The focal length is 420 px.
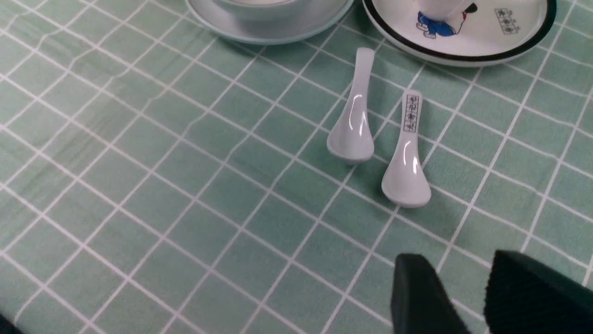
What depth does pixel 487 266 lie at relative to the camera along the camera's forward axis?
32.3cm

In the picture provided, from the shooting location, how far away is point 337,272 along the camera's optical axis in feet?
1.059

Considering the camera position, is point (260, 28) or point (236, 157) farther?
point (260, 28)

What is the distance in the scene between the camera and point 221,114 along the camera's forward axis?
1.280 ft

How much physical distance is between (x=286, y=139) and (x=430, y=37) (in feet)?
0.595

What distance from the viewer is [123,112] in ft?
1.286

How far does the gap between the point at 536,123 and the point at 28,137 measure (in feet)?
1.504

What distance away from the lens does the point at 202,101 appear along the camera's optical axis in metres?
0.397

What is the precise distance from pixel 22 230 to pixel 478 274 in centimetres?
36.3

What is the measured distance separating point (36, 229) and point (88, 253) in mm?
51

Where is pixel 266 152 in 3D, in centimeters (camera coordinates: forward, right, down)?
(37.1, -3.4, -1.9)

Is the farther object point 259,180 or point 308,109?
point 308,109

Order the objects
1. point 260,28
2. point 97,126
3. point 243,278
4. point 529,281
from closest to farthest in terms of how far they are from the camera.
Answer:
point 529,281, point 243,278, point 97,126, point 260,28

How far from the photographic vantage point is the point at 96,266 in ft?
1.073

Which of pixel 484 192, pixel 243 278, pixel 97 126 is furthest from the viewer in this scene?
pixel 97 126

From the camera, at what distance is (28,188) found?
35.8cm

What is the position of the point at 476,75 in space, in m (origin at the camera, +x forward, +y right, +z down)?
(0.406, 0.165, -0.095)

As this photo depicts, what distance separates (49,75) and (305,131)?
259mm

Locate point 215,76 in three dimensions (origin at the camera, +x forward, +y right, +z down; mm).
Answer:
(410, -87, -95)

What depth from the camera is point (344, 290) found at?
317 millimetres

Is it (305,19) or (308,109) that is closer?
(308,109)

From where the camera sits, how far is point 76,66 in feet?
1.373

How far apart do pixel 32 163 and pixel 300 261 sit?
9.85 inches
